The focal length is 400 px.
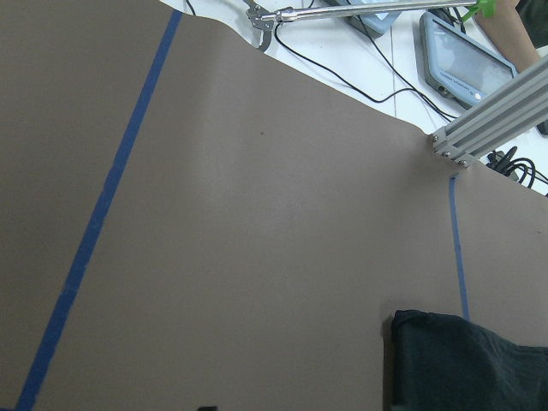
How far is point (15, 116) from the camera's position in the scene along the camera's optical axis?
0.309m

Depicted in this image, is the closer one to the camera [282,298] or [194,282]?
[194,282]

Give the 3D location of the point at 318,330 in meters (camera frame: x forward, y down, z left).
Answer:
(0.356, 0.110, -0.039)

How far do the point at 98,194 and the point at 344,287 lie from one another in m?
0.237

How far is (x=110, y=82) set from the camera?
0.360 meters

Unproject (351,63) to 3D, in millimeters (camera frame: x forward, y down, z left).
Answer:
(730, -264, -141)

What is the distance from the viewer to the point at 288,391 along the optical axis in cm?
32.1

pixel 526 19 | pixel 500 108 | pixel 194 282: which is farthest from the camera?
pixel 526 19

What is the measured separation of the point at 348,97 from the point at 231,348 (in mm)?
346

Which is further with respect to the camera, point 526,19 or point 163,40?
point 526,19

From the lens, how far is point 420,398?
1.211 feet

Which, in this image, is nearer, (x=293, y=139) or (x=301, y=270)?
(x=301, y=270)

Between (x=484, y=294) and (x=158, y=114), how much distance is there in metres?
0.424

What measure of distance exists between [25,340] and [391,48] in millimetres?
803

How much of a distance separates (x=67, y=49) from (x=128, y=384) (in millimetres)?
287

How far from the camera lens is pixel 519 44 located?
40.33 inches

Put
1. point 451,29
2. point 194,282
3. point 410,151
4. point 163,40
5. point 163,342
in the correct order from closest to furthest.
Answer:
point 163,342 → point 194,282 → point 163,40 → point 410,151 → point 451,29

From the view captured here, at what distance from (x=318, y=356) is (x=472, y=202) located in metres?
0.335

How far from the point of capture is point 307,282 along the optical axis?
1.218ft

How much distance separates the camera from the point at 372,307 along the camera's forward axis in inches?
15.56

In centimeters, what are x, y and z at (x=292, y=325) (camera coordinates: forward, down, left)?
(34.7, 10.3, -1.6)

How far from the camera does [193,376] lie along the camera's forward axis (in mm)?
294

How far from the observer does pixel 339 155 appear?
461mm
